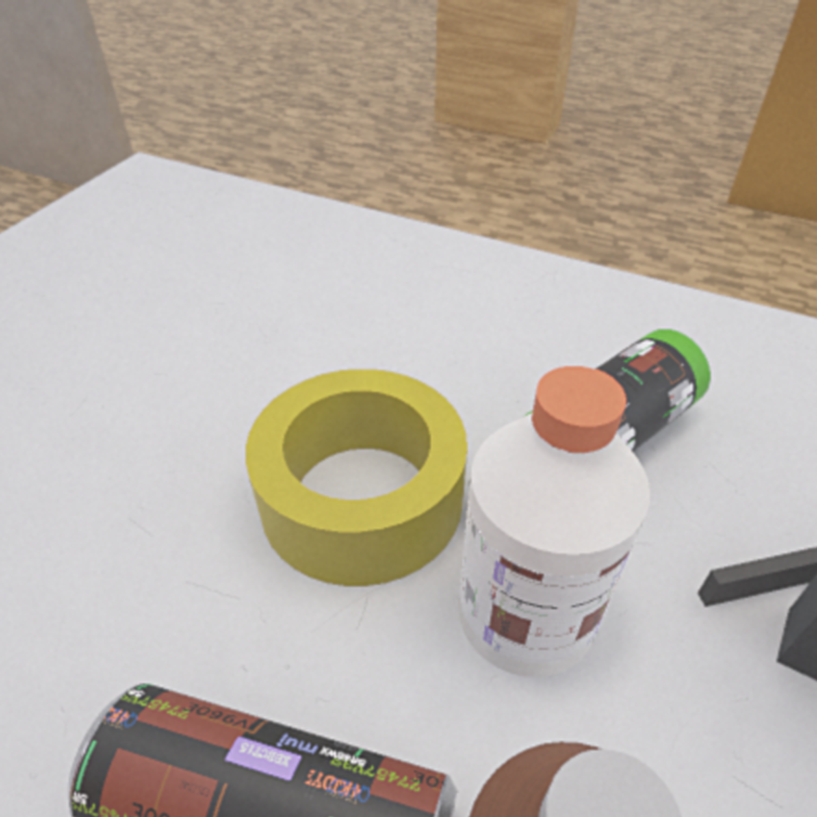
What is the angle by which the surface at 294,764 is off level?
Around 20°.
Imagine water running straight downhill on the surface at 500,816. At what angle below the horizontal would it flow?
Around 56°.
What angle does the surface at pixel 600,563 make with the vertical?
Around 0°.
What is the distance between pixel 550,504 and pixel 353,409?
Around 175 mm.
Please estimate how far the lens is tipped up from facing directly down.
Around 46°.
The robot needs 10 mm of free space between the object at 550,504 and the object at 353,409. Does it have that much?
Yes.
